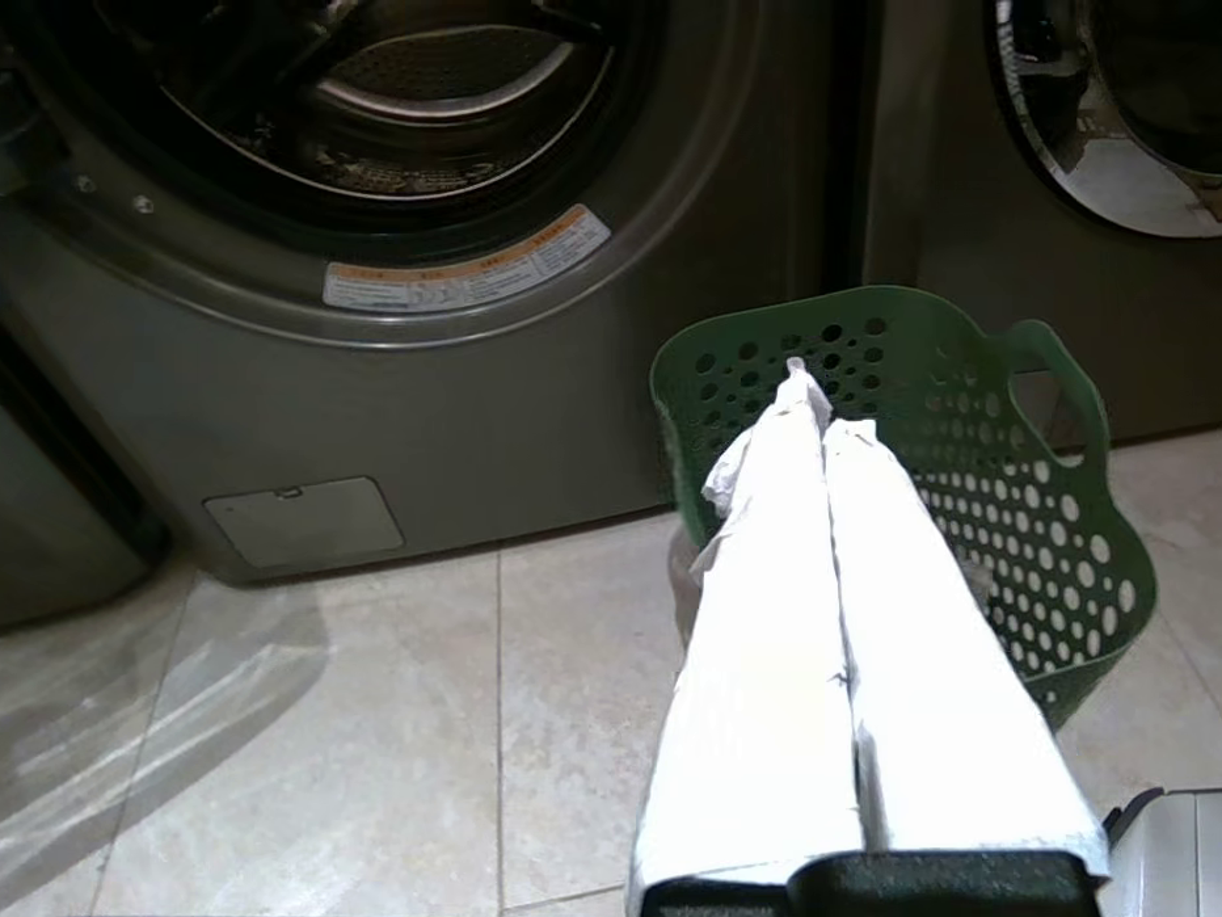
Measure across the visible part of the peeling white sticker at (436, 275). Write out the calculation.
Real size: about 24.8 cm
Edge pixels: (325, 302), (610, 234)
Size in the image = sqrt((610 - 325)^2 + (302 - 234)^2) = 293 px
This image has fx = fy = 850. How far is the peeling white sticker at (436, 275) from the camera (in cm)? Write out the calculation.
Distance from the camera = focal length * real size / size in the image = 850 * 24.8 / 293 = 71.9 cm
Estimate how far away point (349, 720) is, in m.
0.812
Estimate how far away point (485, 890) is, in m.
0.701
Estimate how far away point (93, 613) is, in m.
0.904
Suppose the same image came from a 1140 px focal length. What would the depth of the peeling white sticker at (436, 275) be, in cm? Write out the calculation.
Distance from the camera = focal length * real size / size in the image = 1140 * 24.8 / 293 = 96.5 cm
